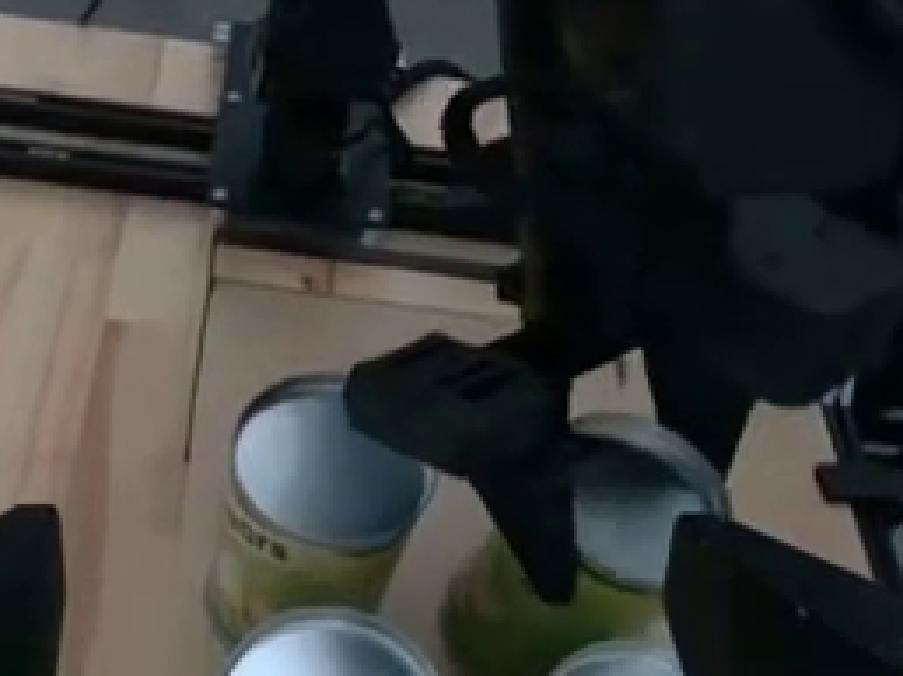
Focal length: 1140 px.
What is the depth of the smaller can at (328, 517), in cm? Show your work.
True size: about 5.9 cm
Opposite edges: (230, 500), (409, 532)
Apparent size = sqrt((409 - 230)^2 + (532 - 500)^2) = 182 px
Depth = focal length * true size / apparent size = 1140 * 5.9 / 182 = 37.0 cm
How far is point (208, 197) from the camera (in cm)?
78.7
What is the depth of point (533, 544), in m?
0.34
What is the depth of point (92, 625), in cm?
58.6
